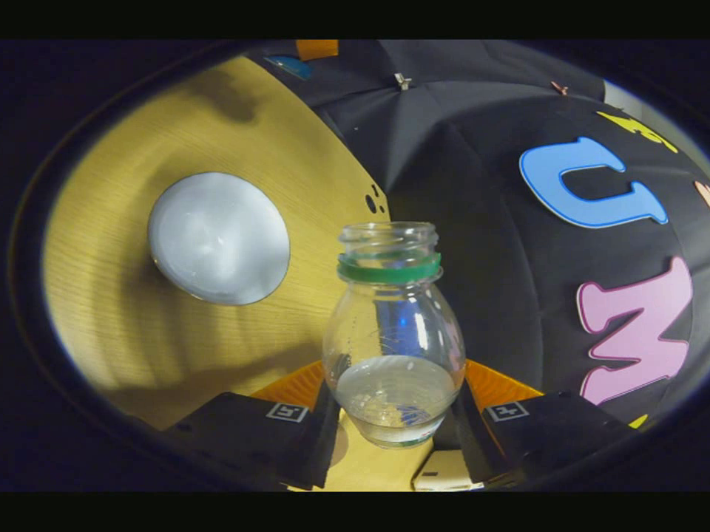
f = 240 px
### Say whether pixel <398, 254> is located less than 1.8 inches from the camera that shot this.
no

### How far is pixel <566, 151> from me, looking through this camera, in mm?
392

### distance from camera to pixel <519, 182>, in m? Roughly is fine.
0.49

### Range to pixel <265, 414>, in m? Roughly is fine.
0.07

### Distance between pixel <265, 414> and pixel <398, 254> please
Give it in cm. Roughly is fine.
8

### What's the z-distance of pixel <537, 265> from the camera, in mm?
418

